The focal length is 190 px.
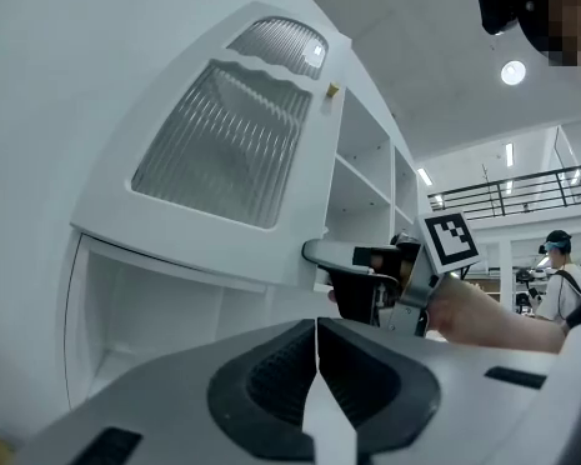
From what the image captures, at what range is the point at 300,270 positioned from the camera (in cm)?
21.9

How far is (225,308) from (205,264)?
36.0 centimetres

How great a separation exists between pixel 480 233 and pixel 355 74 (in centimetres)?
430.6

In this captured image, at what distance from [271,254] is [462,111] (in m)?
5.057

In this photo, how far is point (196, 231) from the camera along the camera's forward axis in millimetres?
183

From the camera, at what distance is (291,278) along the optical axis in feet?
0.698

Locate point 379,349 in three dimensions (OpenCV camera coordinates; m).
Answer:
(0.036, 0.050, 0.067)

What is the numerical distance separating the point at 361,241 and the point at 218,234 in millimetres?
567

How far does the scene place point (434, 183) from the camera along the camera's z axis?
3.986 meters

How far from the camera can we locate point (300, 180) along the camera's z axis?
23.5 centimetres

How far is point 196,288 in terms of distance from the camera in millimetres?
446

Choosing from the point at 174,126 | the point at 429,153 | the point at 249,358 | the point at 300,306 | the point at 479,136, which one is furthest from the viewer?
the point at 429,153

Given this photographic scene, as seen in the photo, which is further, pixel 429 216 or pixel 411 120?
pixel 411 120

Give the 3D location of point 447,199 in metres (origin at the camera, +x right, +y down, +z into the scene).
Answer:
(3.783, -0.772, 3.605)

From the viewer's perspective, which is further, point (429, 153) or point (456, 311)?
point (429, 153)

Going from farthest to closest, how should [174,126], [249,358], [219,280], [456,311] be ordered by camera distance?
[219,280]
[174,126]
[456,311]
[249,358]

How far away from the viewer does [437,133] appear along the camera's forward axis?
10.912 ft

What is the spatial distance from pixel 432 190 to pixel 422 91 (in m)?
2.469

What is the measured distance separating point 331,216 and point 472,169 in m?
4.952

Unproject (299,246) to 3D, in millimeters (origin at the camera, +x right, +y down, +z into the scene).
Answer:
(10, 17, 222)

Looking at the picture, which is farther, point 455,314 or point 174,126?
point 174,126

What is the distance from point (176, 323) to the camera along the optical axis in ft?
1.335

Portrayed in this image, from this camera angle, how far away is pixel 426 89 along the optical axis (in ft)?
8.485
